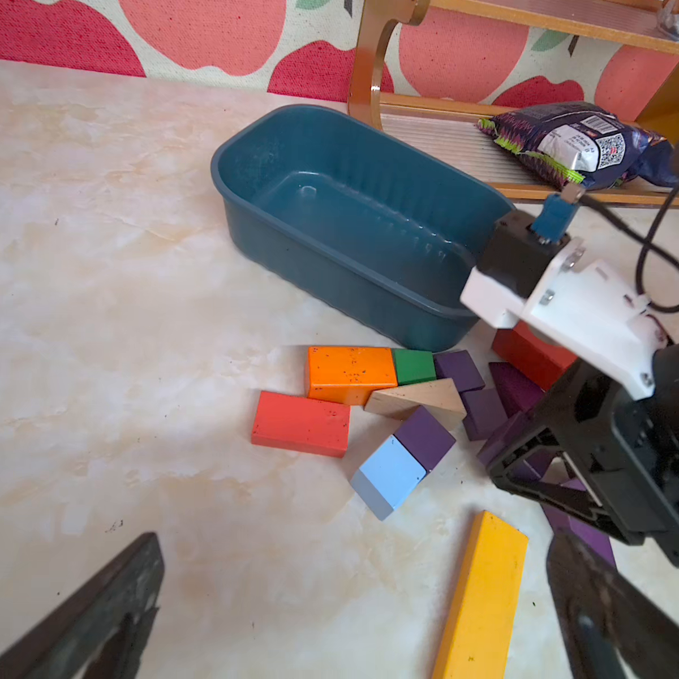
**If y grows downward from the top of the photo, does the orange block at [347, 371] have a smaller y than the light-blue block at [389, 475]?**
yes

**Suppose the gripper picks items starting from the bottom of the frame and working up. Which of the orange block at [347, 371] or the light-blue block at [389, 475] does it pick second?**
the orange block

